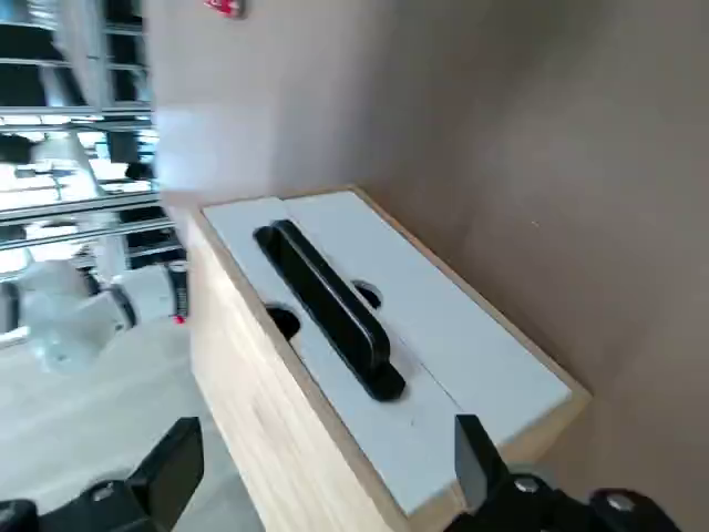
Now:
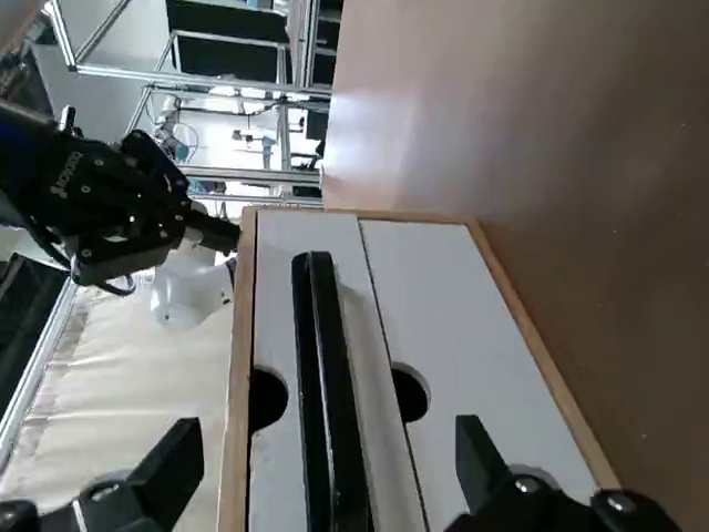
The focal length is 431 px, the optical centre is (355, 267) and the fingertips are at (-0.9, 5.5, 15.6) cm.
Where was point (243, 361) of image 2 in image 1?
[257, 303]
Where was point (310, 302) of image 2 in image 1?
[291, 252]
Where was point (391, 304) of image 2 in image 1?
[330, 248]
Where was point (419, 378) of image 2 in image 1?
[367, 287]
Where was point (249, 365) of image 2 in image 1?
[262, 305]
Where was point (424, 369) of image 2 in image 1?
[370, 279]
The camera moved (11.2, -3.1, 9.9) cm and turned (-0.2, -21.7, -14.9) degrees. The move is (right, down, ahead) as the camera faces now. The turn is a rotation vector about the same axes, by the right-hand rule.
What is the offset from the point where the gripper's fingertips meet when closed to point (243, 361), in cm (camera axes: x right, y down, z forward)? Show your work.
In image 1: (257, 303)
Lens distortion: small
Corrected for the turn = (257, 303) rotated by (0.2, 21.7, 14.9) degrees = (415, 296)
Shift in x = 415 - 243 = 172 px
Pixels from centre = 415 - 355 = 60 px
Depth = (focal length · move right - pixels from centre · move ahead) / shift = (431 · 11.2 - 60 · 9.9) / 172 = (4827.2 - 594) / 172 = 4233.2 / 172 = 24.6 cm
Right of the camera = (x - centre x) · depth / focal length = (243 - 355) · 24.6 / 431 = -6.4 cm
Down from the camera = (y - centre y) · depth / focal length = (361 - 267) · 24.6 / 431 = 5.4 cm
From the fingertips = (right, down, depth) - fingertips = (-6.4, 5.4, 24.6) - (-0.9, 5.5, 15.6) = (-5.5, -0.1, 9.0) cm
Between the fingers? no
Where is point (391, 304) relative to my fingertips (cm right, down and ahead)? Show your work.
In image 1: (330, 248)
Lens distortion: small
Corrected for the turn = (330, 248) rotated by (0.2, 21.7, 14.9) degrees = (503, 261)
Shift in x = 503 - 391 = 112 px
Pixels from centre = 503 - 355 = 148 px
Depth = (focal length · move right - pixels from centre · move ahead) / shift = (431 · 11.2 - 148 · 9.9) / 112 = (4827.2 - 1465.2) / 112 = 3362 / 112 = 30.0 cm
Right of the camera = (x - centre x) · depth / focal length = (391 - 355) · 30.0 / 431 = 2.5 cm
Down from the camera = (y - centre y) · depth / focal length = (304 - 267) · 30.0 / 431 = 2.6 cm
From the fingertips = (right, down, depth) - fingertips = (2.5, 2.6, 30.0) - (-0.9, 5.5, 15.6) = (3.4, -2.9, 14.4) cm
Between the fingers? no
